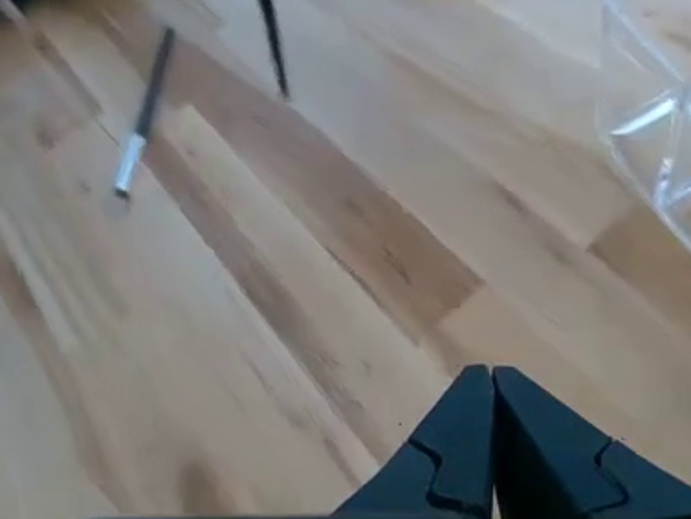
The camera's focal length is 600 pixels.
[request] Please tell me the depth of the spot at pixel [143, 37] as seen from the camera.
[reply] 449 mm
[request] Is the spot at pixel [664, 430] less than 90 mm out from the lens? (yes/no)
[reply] no
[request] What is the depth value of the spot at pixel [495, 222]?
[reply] 284 mm
